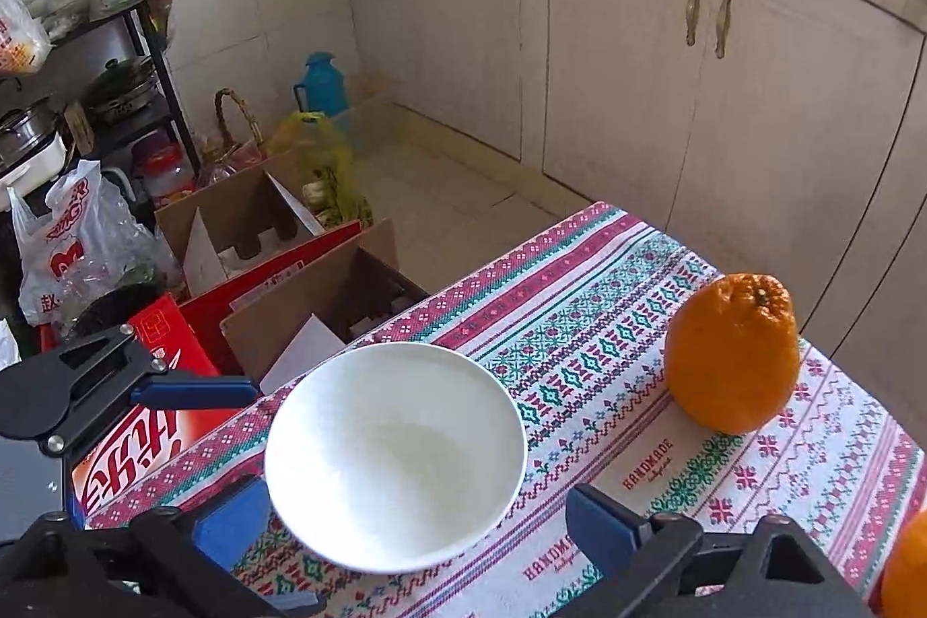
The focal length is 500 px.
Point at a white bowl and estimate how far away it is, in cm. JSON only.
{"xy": [399, 449], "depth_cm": 24.6}
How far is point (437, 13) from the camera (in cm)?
111.4
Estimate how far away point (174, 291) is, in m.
0.969
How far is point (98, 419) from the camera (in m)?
0.172
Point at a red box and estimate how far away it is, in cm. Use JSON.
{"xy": [145, 440], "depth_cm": 44.8}
